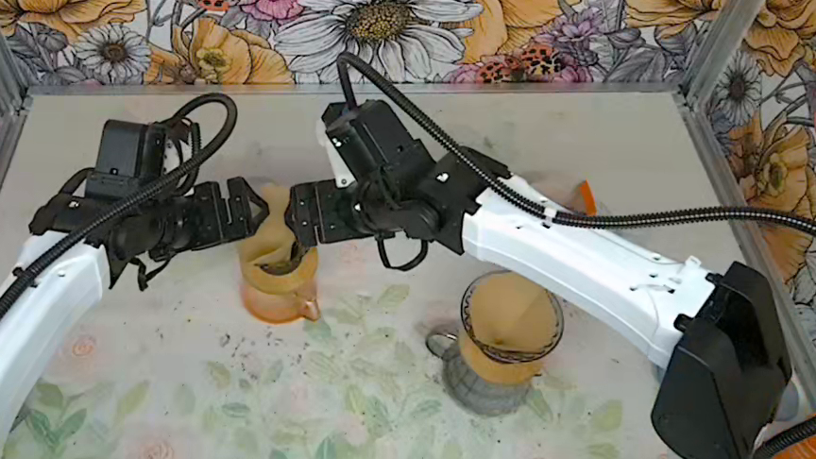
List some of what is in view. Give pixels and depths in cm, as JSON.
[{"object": "clear grey glass carafe", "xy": [441, 335], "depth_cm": 86.9}, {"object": "orange glass carafe", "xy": [274, 308], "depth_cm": 97.3}, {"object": "wooden ring holder front", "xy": [480, 365], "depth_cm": 80.8}]
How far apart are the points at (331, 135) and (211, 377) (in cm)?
41.7
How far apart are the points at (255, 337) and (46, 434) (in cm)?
27.4
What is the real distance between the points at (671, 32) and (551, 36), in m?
0.20
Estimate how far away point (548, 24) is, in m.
1.20
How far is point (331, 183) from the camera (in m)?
0.75
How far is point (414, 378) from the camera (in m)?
0.91
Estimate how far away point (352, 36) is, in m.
1.21
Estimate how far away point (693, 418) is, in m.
0.49
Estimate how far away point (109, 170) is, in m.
0.66
